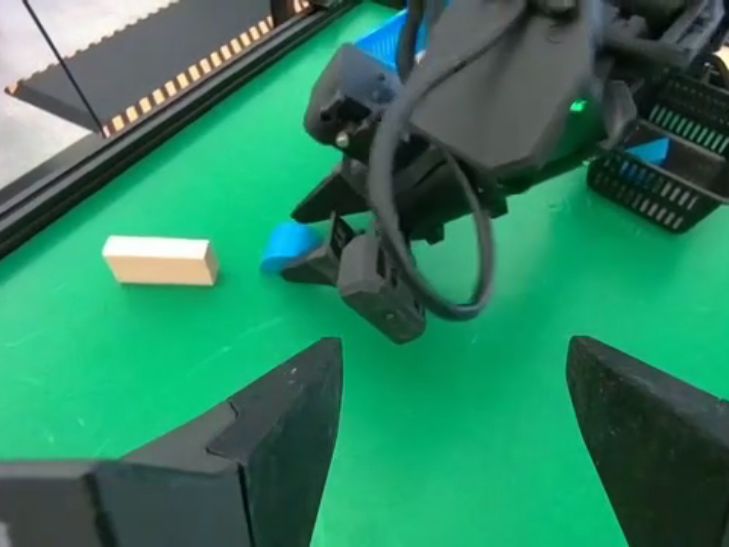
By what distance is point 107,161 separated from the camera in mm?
387

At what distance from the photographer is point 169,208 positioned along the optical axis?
14.84 inches

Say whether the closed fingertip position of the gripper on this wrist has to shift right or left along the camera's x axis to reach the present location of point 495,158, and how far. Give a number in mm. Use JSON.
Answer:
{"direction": "right", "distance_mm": 26}

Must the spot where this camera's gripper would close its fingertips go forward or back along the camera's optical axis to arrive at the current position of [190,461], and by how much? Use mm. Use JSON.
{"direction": "back", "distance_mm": 50}

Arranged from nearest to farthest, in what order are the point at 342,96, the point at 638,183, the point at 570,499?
the point at 342,96 → the point at 570,499 → the point at 638,183

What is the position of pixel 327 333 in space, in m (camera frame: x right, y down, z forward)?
(-0.023, 0.038, 0.313)

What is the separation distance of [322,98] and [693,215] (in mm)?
289

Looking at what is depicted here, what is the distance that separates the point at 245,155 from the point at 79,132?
165.3 centimetres

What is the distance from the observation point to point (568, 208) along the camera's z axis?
0.383 m

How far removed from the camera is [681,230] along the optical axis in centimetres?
35.8

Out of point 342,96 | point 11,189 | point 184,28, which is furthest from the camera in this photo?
point 184,28

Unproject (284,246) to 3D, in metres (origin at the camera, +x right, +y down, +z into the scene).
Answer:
(-0.051, -0.017, 0.329)

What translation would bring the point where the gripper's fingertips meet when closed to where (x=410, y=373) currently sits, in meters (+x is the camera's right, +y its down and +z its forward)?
(0.008, 0.040, 0.188)

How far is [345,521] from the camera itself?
246 mm

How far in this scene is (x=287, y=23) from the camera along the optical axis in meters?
0.517

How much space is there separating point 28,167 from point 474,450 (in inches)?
72.32

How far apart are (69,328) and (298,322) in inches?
5.39

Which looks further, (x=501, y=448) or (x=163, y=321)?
(x=163, y=321)

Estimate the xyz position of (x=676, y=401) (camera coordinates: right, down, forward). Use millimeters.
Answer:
(46, 19, 68)

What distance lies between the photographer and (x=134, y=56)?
2.017 m

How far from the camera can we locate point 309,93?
0.470 m

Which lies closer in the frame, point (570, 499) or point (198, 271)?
point (570, 499)

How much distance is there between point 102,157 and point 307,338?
0.219 metres

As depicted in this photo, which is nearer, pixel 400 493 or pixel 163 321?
pixel 400 493

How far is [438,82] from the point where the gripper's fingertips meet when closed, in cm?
11.3

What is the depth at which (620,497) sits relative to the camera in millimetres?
80

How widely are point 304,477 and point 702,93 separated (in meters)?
0.493
